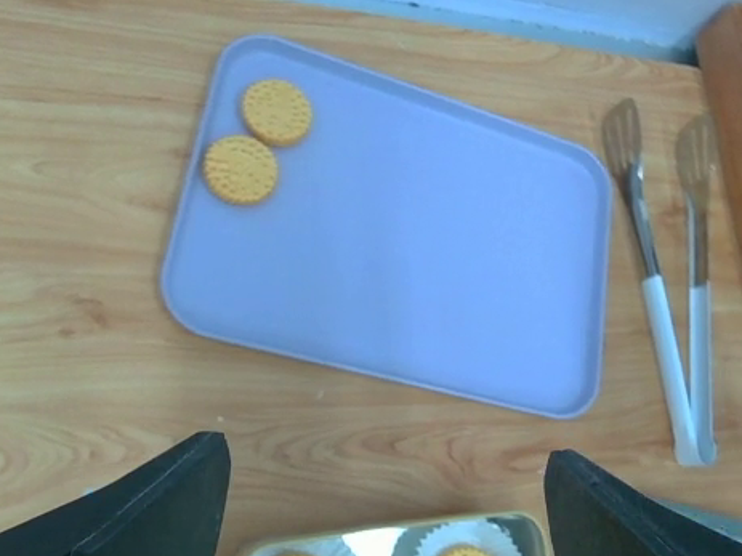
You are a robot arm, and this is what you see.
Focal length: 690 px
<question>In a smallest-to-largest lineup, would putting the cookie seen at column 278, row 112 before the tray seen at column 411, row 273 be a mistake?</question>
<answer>No</answer>
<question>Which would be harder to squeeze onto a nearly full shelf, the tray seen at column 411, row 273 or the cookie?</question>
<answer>The tray</answer>
